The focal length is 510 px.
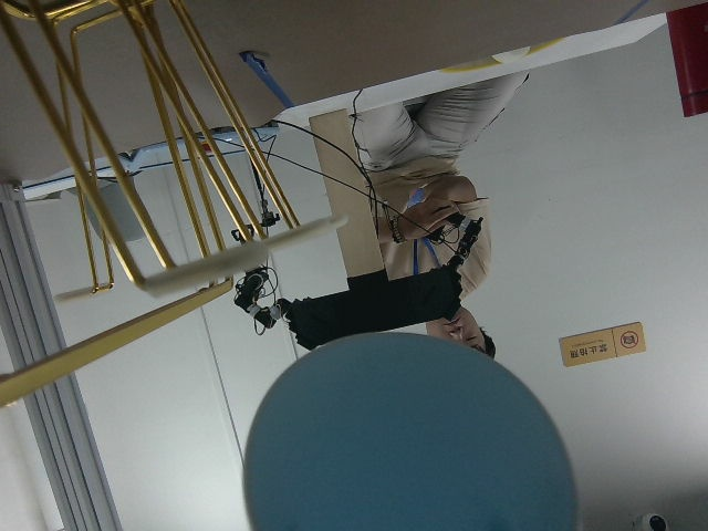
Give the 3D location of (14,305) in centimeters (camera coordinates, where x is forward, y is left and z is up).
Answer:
(64.5, 42.7, -4.8)

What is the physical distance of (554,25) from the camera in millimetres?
548

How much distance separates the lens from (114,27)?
32.0 cm

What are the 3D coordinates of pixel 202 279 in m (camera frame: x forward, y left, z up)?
(0.109, 0.032, -0.002)

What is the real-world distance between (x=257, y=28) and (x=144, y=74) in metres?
0.106

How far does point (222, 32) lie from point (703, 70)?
2.236 feet

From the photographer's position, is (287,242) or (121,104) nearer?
(287,242)

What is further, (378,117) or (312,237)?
(378,117)

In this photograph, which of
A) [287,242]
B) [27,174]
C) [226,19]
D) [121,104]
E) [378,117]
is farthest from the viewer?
[378,117]

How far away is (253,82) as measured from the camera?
0.488 meters

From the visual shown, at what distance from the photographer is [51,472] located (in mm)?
666

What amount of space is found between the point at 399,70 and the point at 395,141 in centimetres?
97.5

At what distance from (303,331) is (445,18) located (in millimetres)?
931

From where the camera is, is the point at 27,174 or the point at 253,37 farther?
the point at 27,174

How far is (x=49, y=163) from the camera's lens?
0.608 meters

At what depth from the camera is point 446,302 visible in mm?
1254

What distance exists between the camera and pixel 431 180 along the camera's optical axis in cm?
166.2

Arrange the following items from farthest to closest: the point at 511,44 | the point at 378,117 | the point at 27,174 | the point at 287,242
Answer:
the point at 378,117 → the point at 27,174 → the point at 511,44 → the point at 287,242

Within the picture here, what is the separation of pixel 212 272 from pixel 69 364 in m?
0.061

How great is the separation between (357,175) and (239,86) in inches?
29.51

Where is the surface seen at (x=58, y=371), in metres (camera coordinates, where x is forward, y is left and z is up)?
(0.135, 0.078, -0.027)

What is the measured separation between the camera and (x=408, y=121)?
5.080 feet

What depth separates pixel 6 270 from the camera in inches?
25.28
